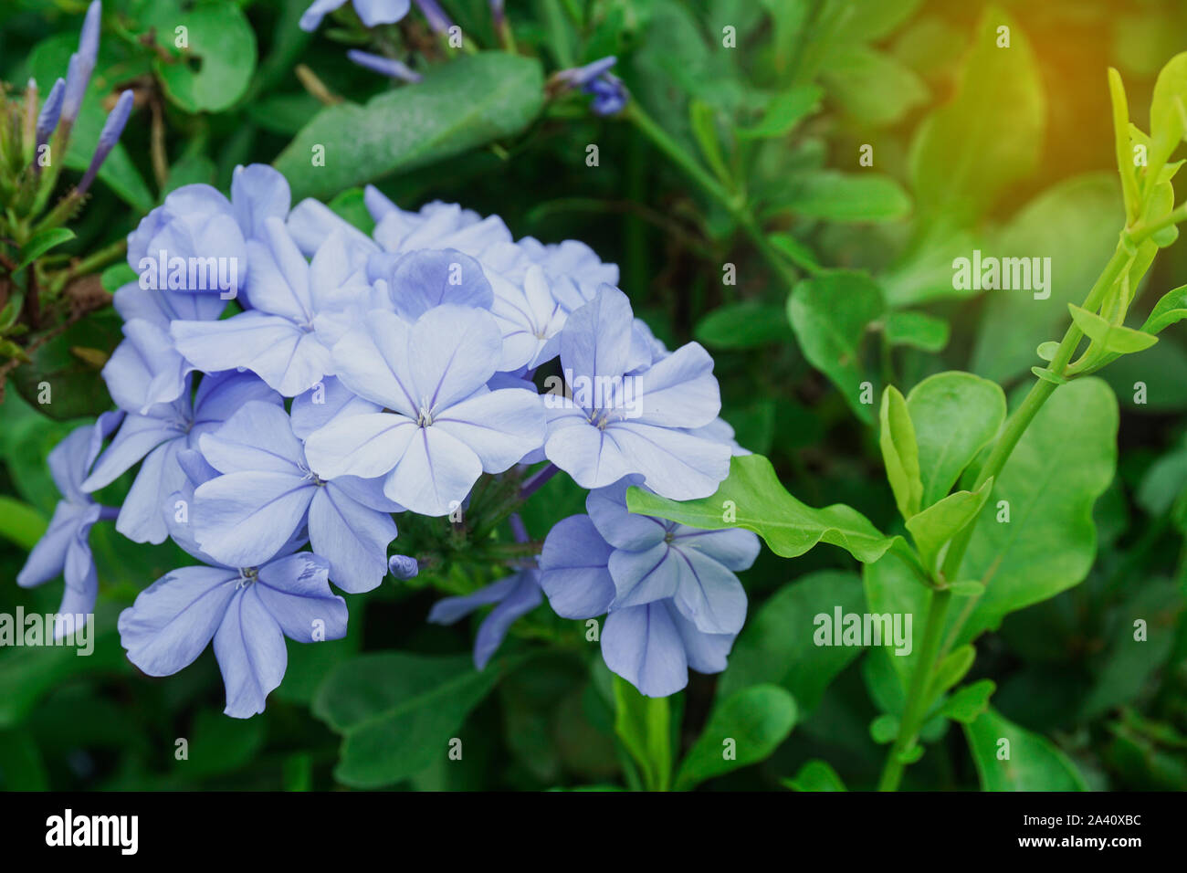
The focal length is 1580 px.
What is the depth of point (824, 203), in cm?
25.3
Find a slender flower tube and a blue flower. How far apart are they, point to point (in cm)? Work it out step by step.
Slender flower tube: pixel (108, 138), depth ~ 21.3 cm
Blue flower: pixel (426, 409), depth ~ 18.1 cm
Offset across the image ~ 5.9 cm
Depth offset = 21.3 - 18.1 = 3.2 cm
Distance = sqrt(offset across the image**2 + depth offset**2) = sqrt(5.9**2 + 3.2**2) = 6.7 cm
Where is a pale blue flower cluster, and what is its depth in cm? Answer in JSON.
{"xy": [388, 426], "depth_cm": 17.9}
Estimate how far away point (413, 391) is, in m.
0.181
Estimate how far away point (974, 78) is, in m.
0.268
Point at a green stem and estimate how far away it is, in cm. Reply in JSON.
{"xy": [964, 536], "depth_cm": 19.7}
